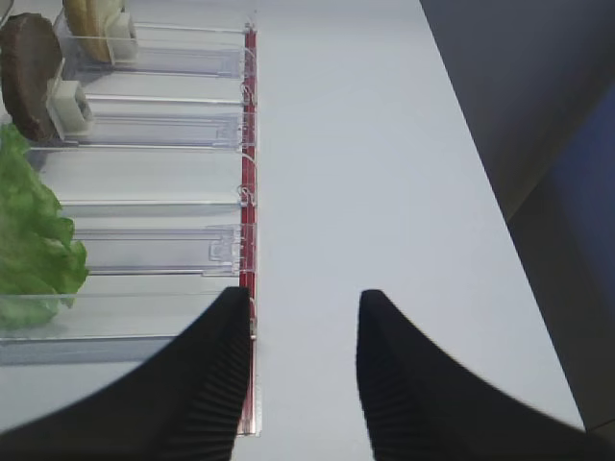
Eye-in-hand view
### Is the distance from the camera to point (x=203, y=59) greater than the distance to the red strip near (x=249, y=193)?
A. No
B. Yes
B

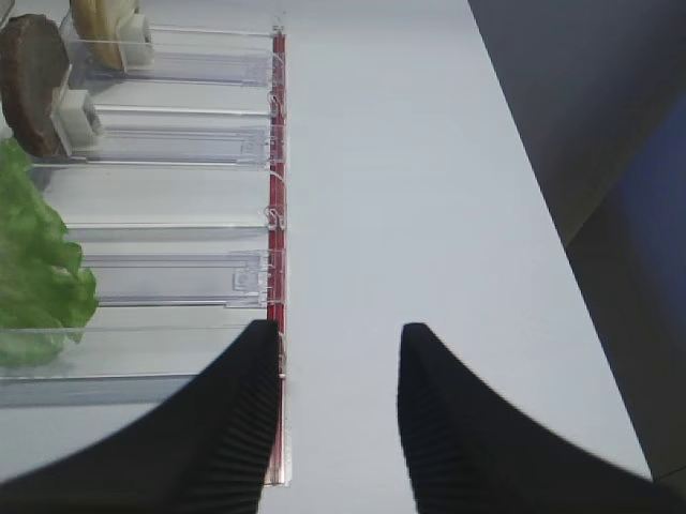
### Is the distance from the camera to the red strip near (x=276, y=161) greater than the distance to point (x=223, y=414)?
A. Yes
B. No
A

